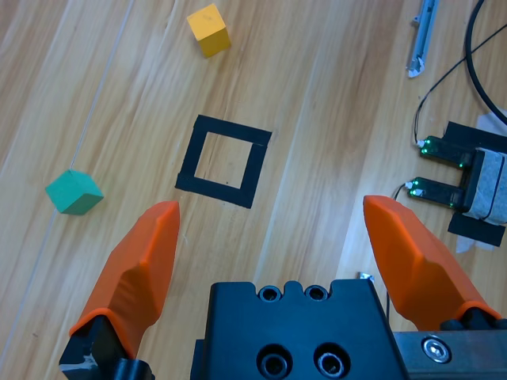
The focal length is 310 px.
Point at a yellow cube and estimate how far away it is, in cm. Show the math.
Pixel: (207, 23)
Endpoints: (195, 37), (224, 23)
Size in the image = sqrt((224 - 195)**2 + (37 - 23)**2) = 32 px
True size ~ 4.1 cm
Depth = focal length * true size / size in the image = 310 * 4.1 / 32 = 39.7 cm
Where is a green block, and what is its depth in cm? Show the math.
Pixel: (74, 193)
Endpoints: (56, 208), (91, 178)
Size in the image = sqrt((91 - 56)**2 + (208 - 178)**2) = 46 px
True size ~ 5.5 cm
Depth = focal length * true size / size in the image = 310 * 5.5 / 46 = 37.1 cm
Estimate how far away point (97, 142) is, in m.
0.428
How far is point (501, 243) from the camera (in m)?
0.346
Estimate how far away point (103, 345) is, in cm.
7.3
